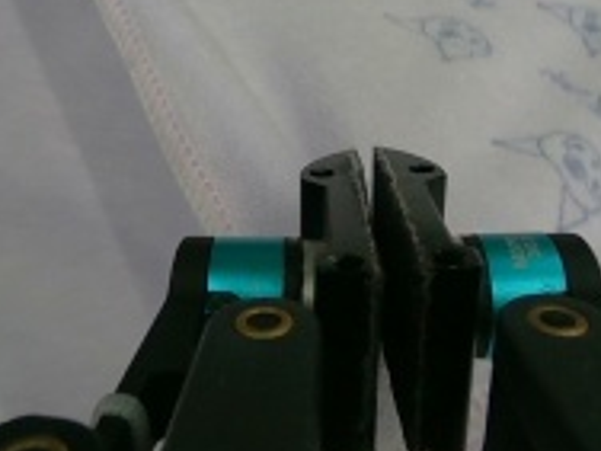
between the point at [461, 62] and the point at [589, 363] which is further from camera the point at [461, 62]
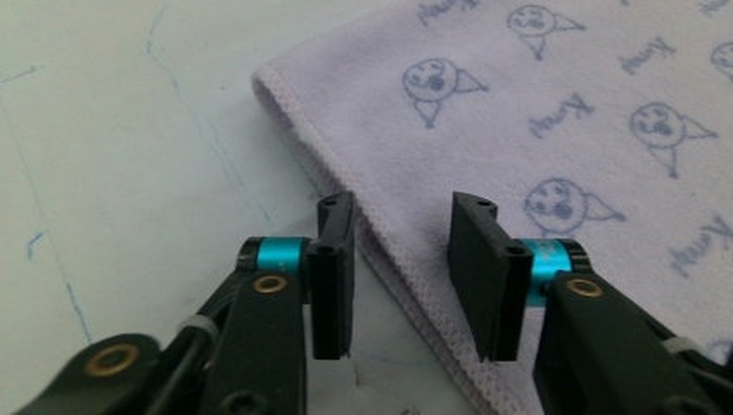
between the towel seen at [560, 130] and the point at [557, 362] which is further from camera the towel seen at [560, 130]
